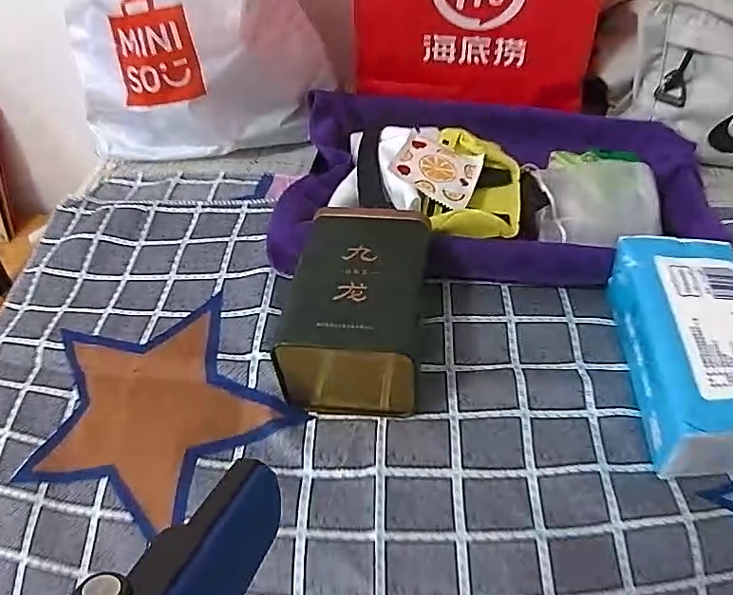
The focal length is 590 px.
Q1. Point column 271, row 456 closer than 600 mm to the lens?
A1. yes

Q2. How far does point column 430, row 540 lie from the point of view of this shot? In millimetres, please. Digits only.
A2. 288

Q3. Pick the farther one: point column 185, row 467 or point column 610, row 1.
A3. point column 610, row 1

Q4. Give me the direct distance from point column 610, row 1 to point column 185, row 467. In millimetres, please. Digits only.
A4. 565

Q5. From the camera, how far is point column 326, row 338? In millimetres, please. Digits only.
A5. 310

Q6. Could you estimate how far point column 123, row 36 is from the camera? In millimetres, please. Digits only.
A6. 441

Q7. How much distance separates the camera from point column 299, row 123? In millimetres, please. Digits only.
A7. 535

